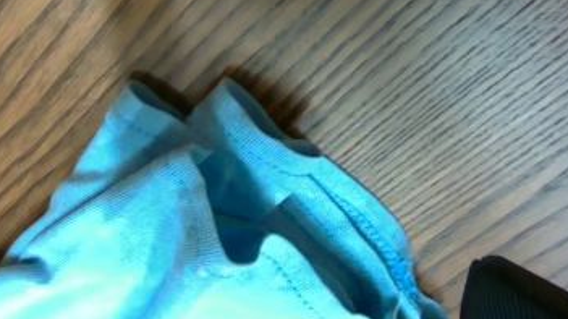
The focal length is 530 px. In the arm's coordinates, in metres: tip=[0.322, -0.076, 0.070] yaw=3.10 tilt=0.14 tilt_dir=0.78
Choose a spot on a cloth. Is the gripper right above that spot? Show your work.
Cloth: pixel (211, 267)
Spot straight below the gripper: (241, 95)
Offset right in the picture ≈ -0.007 m
Offset up in the picture ≈ -0.050 m
Picture right, in the arm's axes = (cos(yaw), sin(yaw)) = (cos(3.10), sin(3.10)) = (-0.999, 0.042)
Picture up, in the arm's axes = (-sin(yaw), cos(yaw)) = (-0.042, -0.999)
Move = offset right × picture right + offset up × picture up = -0.007 × (-0.999, 0.042) + (-0.050) × (-0.042, -0.999) = (0.009, 0.050) m
New position = tip + move = (0.322, -0.076) + (0.009, 0.050) = (0.331, -0.026) m
Distance to move = √(0.009² + 0.050²) = 0.051 m
Lined up (within 0.02 m)? 0.051 ≥ 0.02, so no
